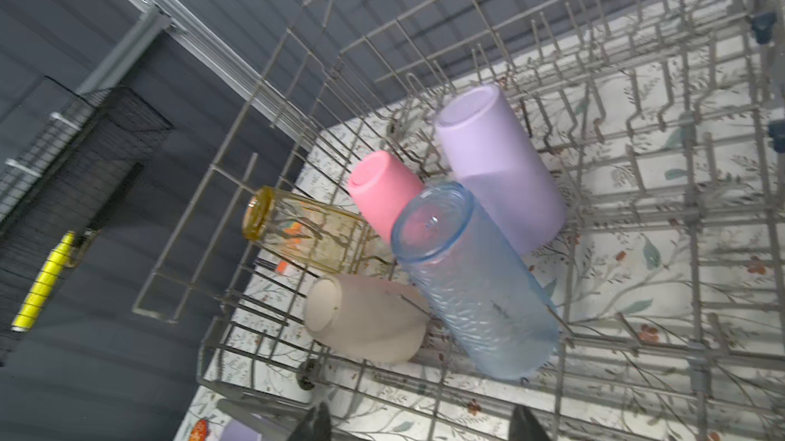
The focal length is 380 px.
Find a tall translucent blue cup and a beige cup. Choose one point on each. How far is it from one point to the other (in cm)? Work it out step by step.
Tall translucent blue cup: at (455, 254), depth ≈ 23.3 cm
Beige cup: at (365, 314), depth ≈ 33.2 cm
Gap across the image ≈ 9.2 cm
Depth gap = 33.2 − 23.3 = 9.9 cm
Distance = √(gap across the image² + depth gap²) = √(9.2² + 9.9²) = 13.5 cm
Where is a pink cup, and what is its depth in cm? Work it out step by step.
Pixel: (384, 184)
Edges: (362, 214), (408, 168)
Span in the image = √((408 − 362)² + (214 − 168)²) = 65 px
Physical span ≈ 6.7 cm
Depth = focal length × physical span ÷ span in the image = 380 × 6.7 ÷ 65 = 39.2 cm
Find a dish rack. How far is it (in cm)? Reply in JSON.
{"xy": [649, 70], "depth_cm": 42.1}
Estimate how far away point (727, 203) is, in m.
0.310
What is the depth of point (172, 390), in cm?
70.8
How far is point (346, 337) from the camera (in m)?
0.324
